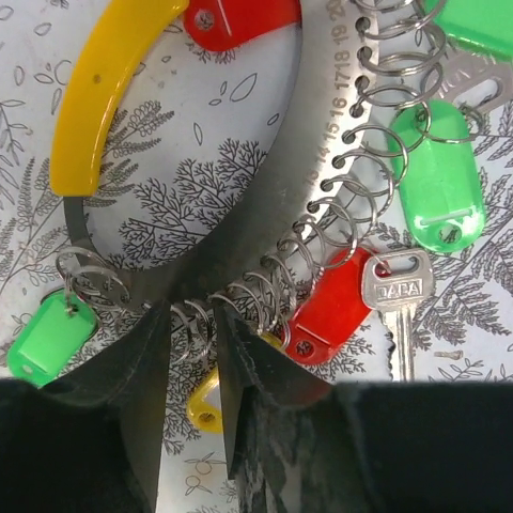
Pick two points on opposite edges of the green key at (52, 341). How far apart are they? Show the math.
True size ≈ 2.1 cm
Edges: (29, 321), (69, 356)
Apparent size = sqrt((69 - 29)^2 + (356 - 321)^2) = 53 px
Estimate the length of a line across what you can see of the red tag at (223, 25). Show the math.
True size ≈ 3.2 cm
Edges: (185, 25), (285, 25)
Apparent size = 285 - 185 = 100 px
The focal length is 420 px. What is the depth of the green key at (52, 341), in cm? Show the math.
Depth = focal length * true size / apparent size = 420 * 2.1 / 53 = 16.6 cm
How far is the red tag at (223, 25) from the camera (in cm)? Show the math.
Depth = focal length * true size / apparent size = 420 * 3.2 / 100 = 13.4 cm
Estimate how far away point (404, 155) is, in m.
0.13
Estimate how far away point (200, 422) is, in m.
0.16
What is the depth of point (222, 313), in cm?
13.5
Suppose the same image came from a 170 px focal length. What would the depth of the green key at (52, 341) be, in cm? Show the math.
Depth = focal length * true size / apparent size = 170 * 2.1 / 53 = 6.7 cm
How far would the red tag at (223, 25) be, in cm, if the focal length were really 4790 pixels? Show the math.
Depth = focal length * true size / apparent size = 4790 * 3.2 / 100 = 153.3 cm
